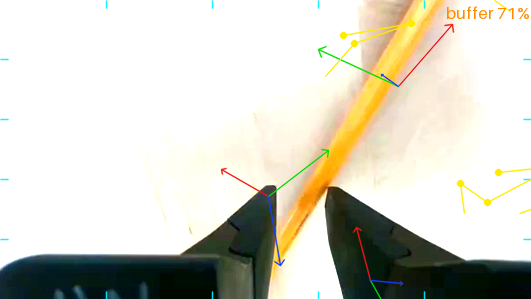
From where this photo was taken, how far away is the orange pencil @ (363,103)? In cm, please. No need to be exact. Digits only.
10
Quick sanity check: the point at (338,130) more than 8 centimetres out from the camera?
Yes
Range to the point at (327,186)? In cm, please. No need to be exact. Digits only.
11
